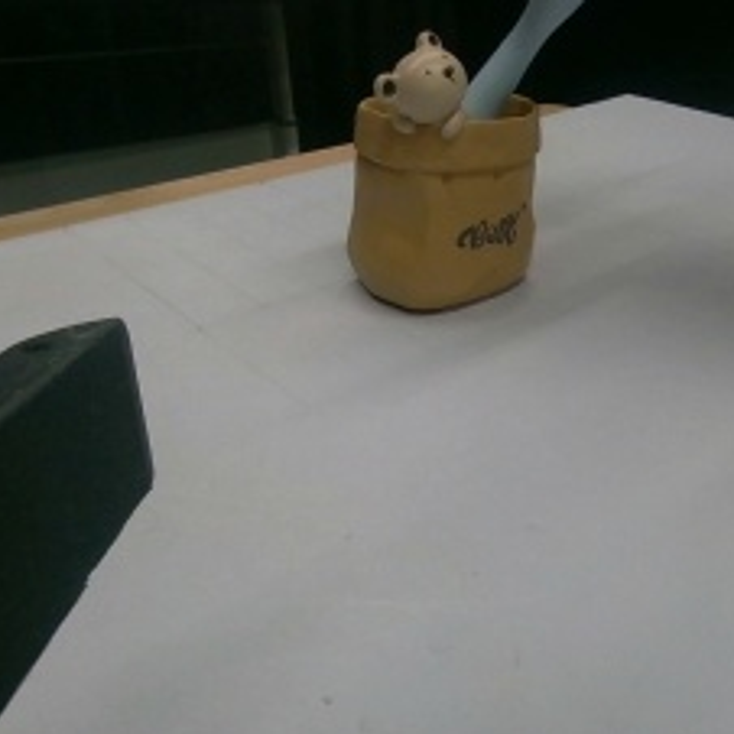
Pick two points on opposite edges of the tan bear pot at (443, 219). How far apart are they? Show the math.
Actual size ≈ 7.5 cm
Edge pixels: (356, 198), (532, 205)
Apparent size = √((532 − 356)² + (205 − 198)²) = 176 px
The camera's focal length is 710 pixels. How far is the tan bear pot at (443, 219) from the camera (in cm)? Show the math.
Depth = focal length × actual size ÷ apparent size = 710 × 7.5 ÷ 176 = 30.3 cm
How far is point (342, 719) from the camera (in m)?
0.149
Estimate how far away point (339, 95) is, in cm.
183.2
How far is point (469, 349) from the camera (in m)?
0.280
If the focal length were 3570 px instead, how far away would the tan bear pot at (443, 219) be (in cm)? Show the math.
Depth = focal length × actual size ÷ apparent size = 3570 × 7.5 ÷ 176 = 152.1 cm
